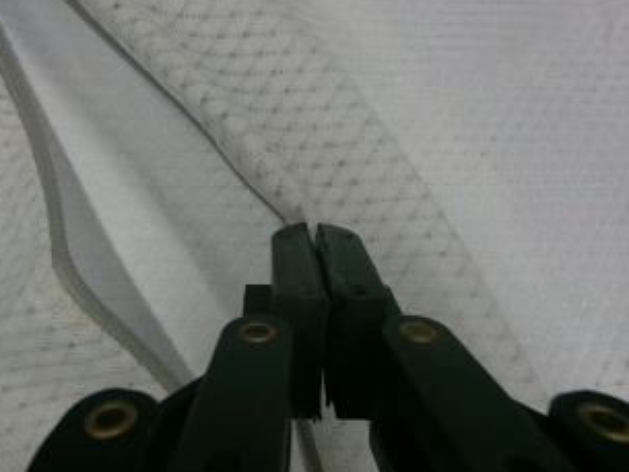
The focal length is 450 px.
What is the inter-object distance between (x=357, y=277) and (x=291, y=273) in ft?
0.04

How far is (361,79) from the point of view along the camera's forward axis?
0.17 m

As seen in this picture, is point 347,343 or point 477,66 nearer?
point 347,343

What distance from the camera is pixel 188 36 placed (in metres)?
0.14

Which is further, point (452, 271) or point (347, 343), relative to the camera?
point (452, 271)

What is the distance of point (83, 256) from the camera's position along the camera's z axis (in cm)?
12.6

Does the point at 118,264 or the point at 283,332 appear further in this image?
the point at 118,264

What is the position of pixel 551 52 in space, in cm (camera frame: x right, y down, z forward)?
(9.8, -7.7, 19.6)

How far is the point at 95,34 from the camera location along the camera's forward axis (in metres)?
0.15

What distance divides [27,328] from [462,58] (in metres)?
0.18

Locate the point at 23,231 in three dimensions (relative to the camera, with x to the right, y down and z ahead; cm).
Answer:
(-8.5, -0.1, 12.3)

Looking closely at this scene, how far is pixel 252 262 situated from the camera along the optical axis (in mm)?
136

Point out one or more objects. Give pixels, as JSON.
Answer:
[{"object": "white mesh cloth", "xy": [475, 143]}]

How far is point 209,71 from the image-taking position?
0.15m

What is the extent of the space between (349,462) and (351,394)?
45 millimetres

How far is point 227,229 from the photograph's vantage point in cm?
13.6

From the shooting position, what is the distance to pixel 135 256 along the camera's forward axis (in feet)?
0.43
